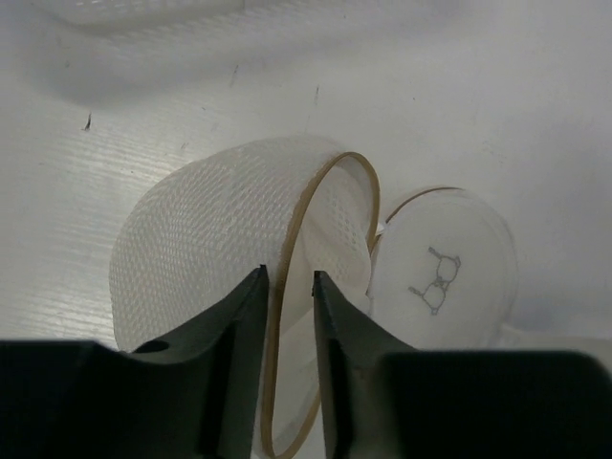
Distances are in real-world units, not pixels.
> Please determine how far apart the spot at pixel (x=110, y=118) and the spot at pixel (x=234, y=61) are. Round it. Don't use digits.
Ten centimetres
> Please determine how far apart the spot at pixel (x=313, y=21) and the spot at pixel (x=487, y=32) are. Round it. Don't use digits.
Seventeen centimetres
> Please determine how far apart the spot at pixel (x=611, y=167) and the spot at pixel (x=106, y=120) are. Round it. Don't use digits.
Forty-seven centimetres
> Say how much deeper the spot at pixel (x=611, y=167) sits than the spot at pixel (x=110, y=118). Round it. Don't use digits.
Twelve centimetres
